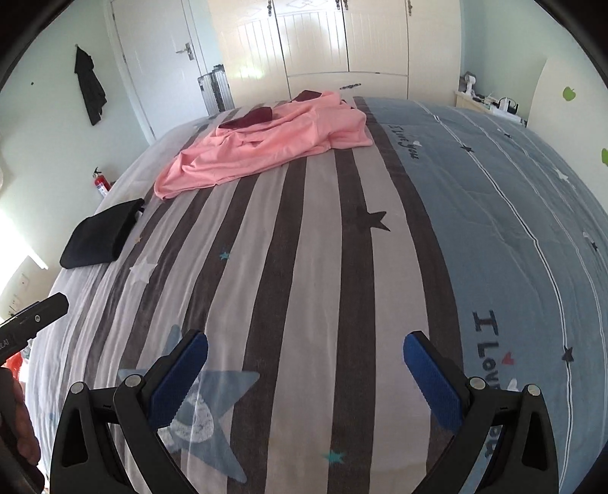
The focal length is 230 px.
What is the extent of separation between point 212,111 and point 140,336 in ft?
5.872

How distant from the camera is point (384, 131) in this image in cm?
53.3

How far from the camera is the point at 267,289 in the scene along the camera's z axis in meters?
0.292

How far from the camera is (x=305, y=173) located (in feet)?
1.443

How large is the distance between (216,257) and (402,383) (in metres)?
0.298

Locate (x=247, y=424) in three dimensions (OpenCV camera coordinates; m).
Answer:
(-0.059, 0.165, 0.196)

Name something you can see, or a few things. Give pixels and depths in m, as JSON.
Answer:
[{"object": "folded black garment", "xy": [103, 234], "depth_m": 0.392}, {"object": "striped bed", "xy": [304, 266], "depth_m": 0.306}, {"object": "crumpled pink garment", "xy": [266, 144], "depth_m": 0.470}, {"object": "dark maroon garment", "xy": [251, 117], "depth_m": 0.504}]

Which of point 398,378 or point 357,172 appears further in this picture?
point 357,172

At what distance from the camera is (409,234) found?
0.316m

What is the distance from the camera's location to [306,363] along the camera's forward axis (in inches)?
9.13

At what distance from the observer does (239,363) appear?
0.238m

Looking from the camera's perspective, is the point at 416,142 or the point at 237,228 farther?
the point at 416,142

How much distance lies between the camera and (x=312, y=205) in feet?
1.233

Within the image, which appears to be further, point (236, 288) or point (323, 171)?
point (323, 171)

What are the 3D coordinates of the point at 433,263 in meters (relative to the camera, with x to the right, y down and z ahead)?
(0.172, -0.001, 0.280)

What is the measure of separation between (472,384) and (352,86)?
1.639 m

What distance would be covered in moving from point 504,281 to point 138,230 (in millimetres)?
680

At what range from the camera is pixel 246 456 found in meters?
0.174
